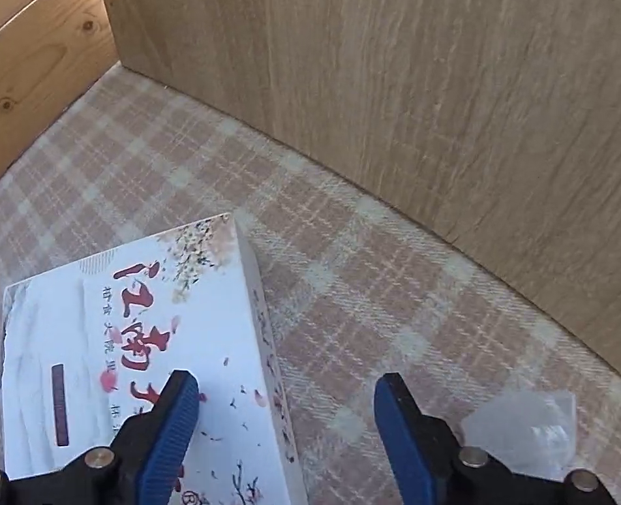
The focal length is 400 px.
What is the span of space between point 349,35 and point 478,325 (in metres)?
0.130

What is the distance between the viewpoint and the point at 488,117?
0.407 feet

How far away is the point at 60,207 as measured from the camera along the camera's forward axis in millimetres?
217

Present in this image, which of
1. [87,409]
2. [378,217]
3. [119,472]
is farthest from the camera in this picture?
[378,217]

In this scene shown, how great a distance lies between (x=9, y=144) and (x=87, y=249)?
14.5 centimetres

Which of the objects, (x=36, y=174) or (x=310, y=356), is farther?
(x=36, y=174)

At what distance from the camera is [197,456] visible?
0.109m

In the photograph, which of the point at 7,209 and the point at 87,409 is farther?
the point at 7,209

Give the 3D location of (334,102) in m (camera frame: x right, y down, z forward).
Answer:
(0.011, -0.067, 0.169)

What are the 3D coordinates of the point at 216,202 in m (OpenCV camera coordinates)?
(-0.048, -0.026, 0.202)

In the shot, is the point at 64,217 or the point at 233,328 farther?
the point at 64,217

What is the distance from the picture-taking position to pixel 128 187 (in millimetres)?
215

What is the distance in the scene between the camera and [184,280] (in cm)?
13.5

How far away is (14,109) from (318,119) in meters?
0.237

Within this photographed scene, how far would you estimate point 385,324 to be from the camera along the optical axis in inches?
6.48

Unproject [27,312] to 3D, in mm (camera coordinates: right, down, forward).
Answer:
(-119, 24, 137)

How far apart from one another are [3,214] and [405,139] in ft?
0.874

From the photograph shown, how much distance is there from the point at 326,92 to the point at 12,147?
9.89 inches

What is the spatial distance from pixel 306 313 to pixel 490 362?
0.083m

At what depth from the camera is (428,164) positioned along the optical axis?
158 mm

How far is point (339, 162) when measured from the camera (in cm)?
19.6

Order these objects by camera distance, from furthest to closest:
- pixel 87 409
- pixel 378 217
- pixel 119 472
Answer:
1. pixel 378 217
2. pixel 87 409
3. pixel 119 472

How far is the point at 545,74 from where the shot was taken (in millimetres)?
98
